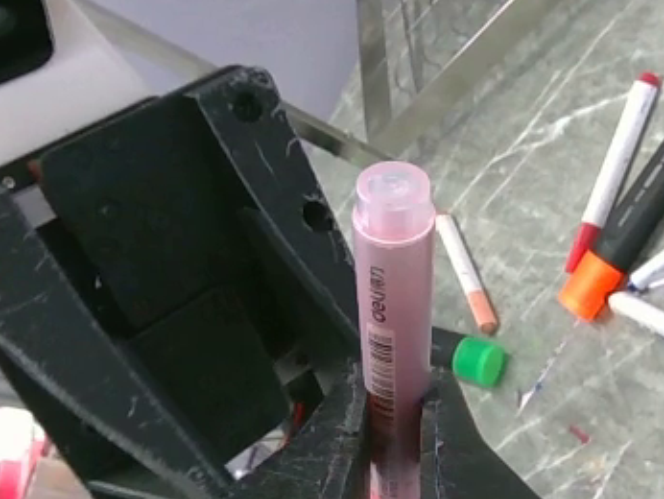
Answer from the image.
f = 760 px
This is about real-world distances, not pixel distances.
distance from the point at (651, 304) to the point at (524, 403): 99 millimeters
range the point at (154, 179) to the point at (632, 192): 287 millimeters
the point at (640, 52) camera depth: 441 millimeters
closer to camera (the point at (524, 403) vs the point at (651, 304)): the point at (651, 304)
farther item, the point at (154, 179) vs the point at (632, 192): the point at (632, 192)
